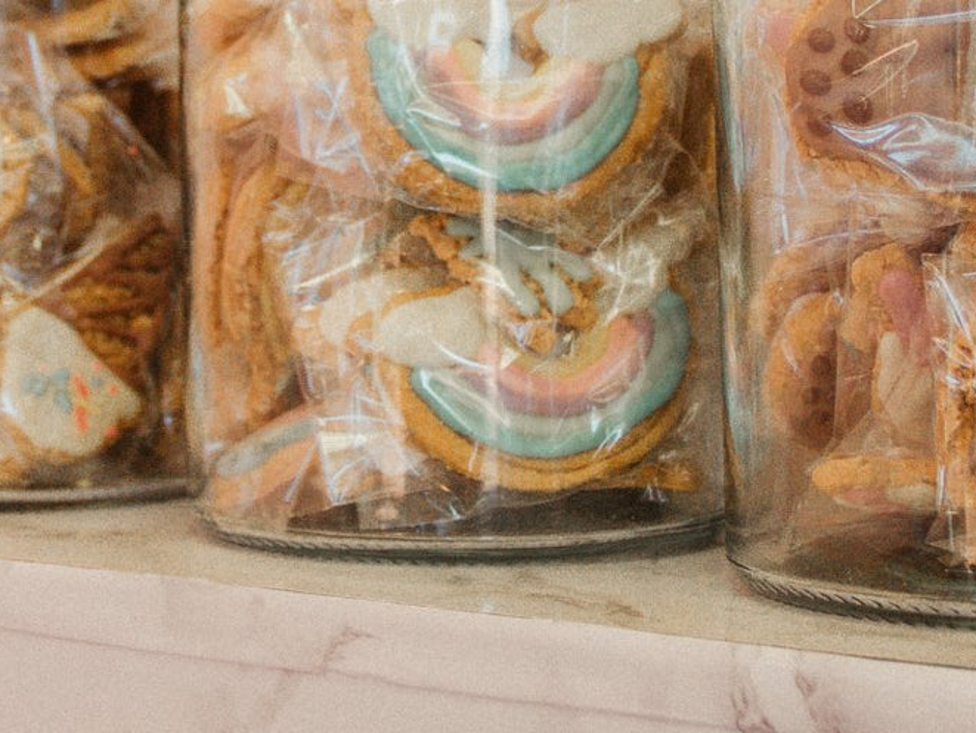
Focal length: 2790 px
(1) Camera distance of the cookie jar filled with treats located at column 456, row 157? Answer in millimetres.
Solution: 783
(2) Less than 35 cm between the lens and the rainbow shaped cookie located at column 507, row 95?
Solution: no
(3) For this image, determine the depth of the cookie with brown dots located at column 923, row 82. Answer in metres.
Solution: 0.716
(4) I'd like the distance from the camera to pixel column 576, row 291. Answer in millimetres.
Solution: 789
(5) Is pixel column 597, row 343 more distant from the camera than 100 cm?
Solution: no
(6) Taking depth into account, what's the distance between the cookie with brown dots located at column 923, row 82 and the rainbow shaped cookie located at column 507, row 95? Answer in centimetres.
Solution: 12.4
